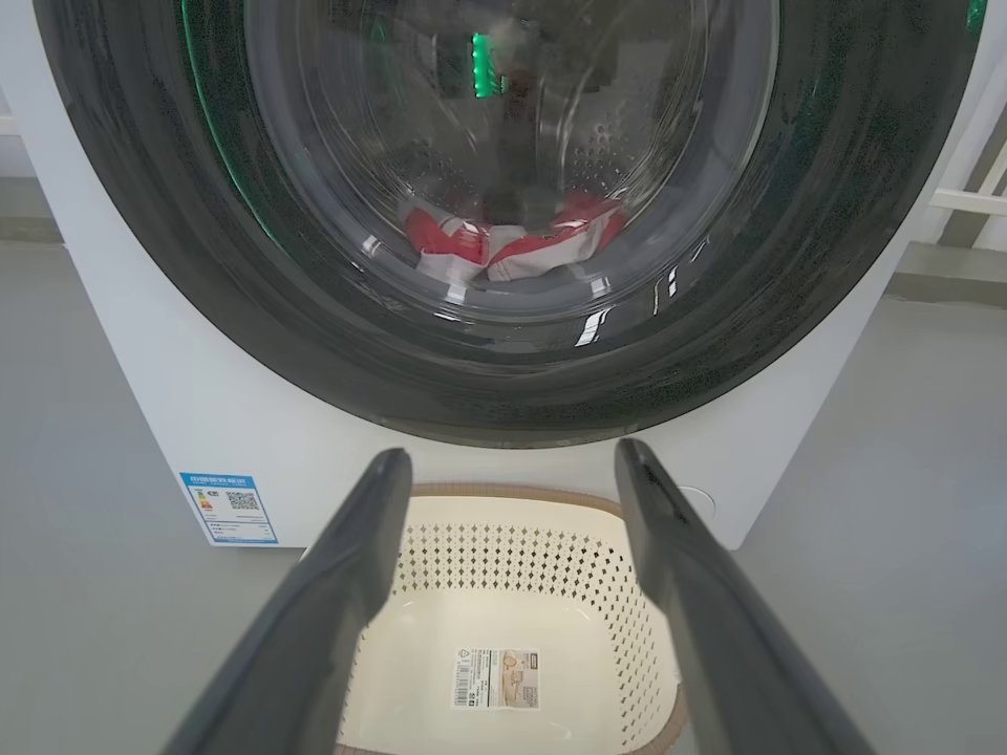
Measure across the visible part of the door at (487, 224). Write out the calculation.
Actual span ~ 44.4 cm
Endpoints: (128, 224), (900, 224)
Span in the image = 900 - 128 = 772 px
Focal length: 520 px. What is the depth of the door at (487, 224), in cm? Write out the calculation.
Distance = focal length * actual span / span in the image = 520 * 44.4 / 772 = 29.9 cm
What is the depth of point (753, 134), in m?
0.300
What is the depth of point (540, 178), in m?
0.378
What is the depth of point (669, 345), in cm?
34.4
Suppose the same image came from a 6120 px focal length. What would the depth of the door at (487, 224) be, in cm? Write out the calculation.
Distance = focal length * actual span / span in the image = 6120 * 44.4 / 772 = 352.0 cm
